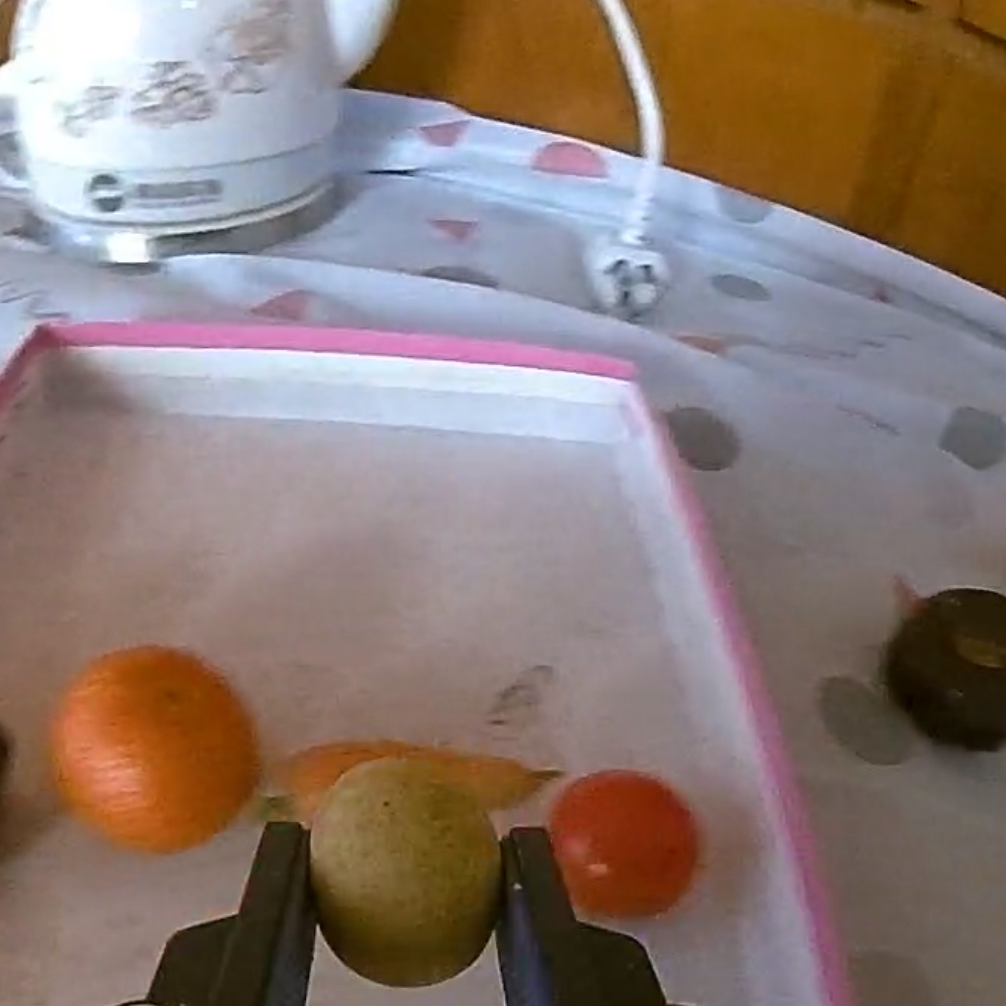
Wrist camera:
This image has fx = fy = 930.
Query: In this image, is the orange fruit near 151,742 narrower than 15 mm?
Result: no
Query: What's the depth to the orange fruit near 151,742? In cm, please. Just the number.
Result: 15.4
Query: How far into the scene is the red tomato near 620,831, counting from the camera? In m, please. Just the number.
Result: 0.164
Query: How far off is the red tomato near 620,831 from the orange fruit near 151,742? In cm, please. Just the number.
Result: 8.6
